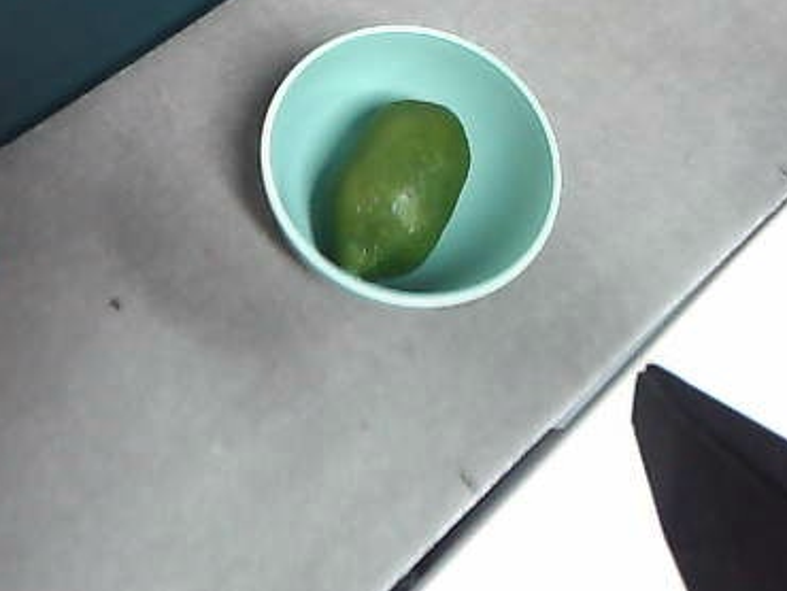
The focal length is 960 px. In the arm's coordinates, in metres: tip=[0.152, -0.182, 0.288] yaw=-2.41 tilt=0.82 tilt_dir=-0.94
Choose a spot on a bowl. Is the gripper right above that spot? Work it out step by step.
Bowl: at (513, 164)
Where the gripper would land: (233, 558)
Offset right in the picture ≈ 0.111 m
Offset up in the picture ≈ 0.150 m
Picture right, in the arm's axes = (cos(yaw), sin(yaw)) = (cos(-2.41), sin(-2.41)) = (-0.744, -0.668)
Picture up, in the arm's axes = (-sin(yaw), cos(yaw)) = (0.668, -0.744)
Move = offset right × picture right + offset up × picture up = 0.111 × (-0.744, -0.668) + 0.150 × (0.668, -0.744) = (0.018, -0.186) m
Goal = tip + move = (0.152, -0.182) + (0.018, -0.186) = (0.170, -0.368) m
Distance to move = √(0.018² + (-0.186)²) = 0.187 m
Lined up (within 0.02 m)? 0.187 ≥ 0.02, so no
